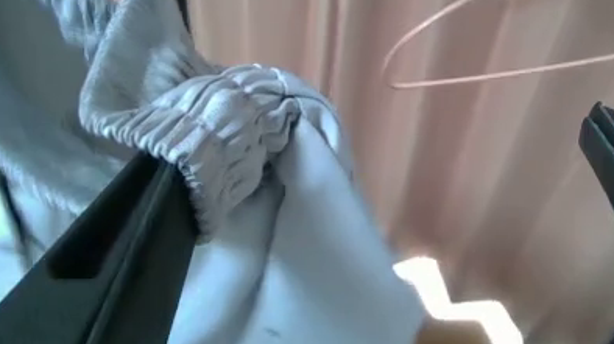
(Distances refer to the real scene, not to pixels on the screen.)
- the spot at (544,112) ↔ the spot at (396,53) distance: 25.7 centimeters
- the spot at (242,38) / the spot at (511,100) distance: 55.3 centimeters
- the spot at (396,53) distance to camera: 82.7 centimeters
